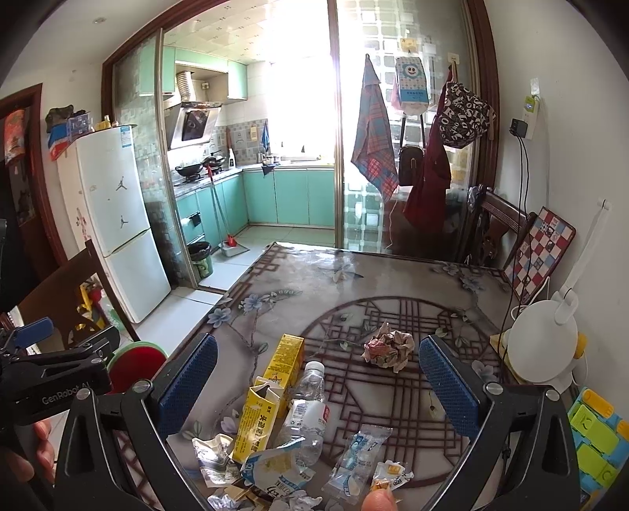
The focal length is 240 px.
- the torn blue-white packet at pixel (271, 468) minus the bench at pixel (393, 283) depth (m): -0.4
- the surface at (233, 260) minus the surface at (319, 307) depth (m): 1.8
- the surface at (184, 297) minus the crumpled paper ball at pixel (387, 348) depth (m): 1.4
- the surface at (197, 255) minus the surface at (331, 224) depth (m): -0.9
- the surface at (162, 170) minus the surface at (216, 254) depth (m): -1.0
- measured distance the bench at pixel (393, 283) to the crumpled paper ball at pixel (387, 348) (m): 0.3
